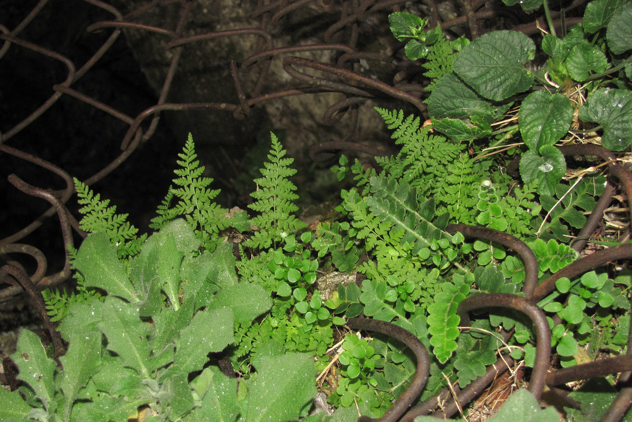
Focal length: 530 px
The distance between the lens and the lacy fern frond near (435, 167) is 24.9 cm.
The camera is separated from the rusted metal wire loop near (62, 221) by 25.3 cm.
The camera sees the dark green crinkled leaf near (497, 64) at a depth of 24.2 cm.
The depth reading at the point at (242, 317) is 22.6 cm.
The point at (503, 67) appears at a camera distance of 24.2 cm.
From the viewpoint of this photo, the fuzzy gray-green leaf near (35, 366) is 21.7 cm away.
